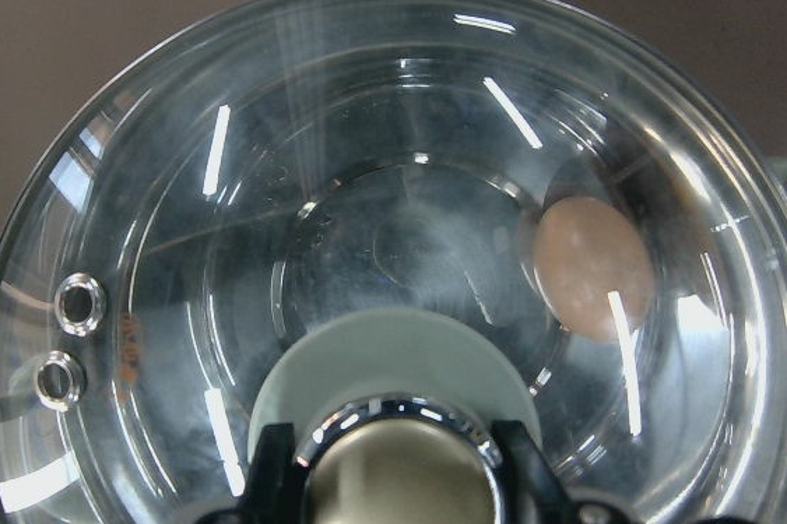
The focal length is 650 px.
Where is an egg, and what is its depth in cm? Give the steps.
Location: (593, 268)
Opposite edges: (559, 202), (621, 326)
Size in the image = √((621 − 559)² + (326 − 202)²) = 139 px
Physical size ≈ 4.9 cm
Depth = focal length × physical size / size in the image = 650 × 4.9 / 139 = 22.9 cm
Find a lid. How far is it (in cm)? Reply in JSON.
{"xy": [453, 147], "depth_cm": 24.3}
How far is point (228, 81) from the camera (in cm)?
20.9
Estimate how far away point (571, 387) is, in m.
0.249
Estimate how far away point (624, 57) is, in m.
0.181
